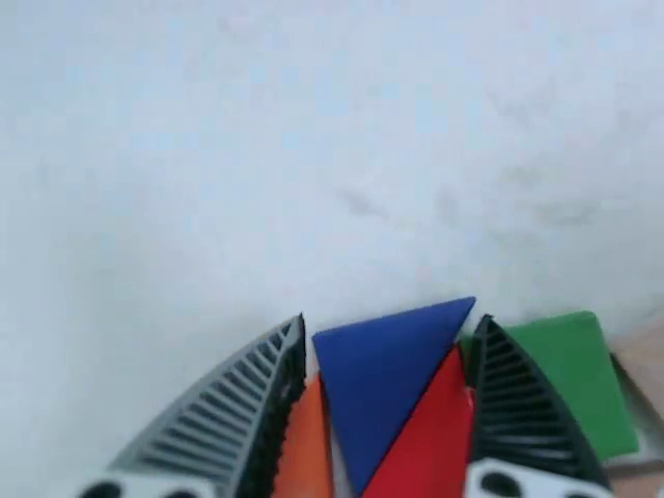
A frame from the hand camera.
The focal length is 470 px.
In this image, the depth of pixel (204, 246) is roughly 15.0 cm.
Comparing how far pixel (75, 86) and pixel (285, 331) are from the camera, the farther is pixel (75, 86).
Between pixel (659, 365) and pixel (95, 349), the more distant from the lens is pixel (95, 349).
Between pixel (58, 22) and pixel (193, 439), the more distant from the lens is pixel (58, 22).
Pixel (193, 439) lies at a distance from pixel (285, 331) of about 3.7 cm.
